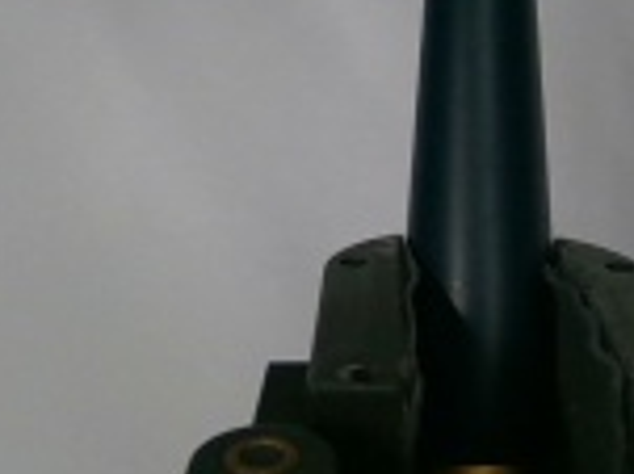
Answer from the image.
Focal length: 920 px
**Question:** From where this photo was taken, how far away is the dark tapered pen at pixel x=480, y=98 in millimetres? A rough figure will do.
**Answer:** Depth: 89mm.

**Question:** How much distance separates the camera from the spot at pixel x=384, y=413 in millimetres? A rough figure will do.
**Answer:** Maybe 71mm.

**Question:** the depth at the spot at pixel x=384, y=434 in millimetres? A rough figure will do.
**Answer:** Approximately 71mm.

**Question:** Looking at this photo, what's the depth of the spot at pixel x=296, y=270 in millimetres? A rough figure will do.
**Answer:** Roughly 192mm.

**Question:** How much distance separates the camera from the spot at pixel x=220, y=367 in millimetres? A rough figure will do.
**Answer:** Estimated at 191mm.

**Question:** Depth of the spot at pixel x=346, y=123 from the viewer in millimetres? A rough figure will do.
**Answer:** It's about 197mm away.

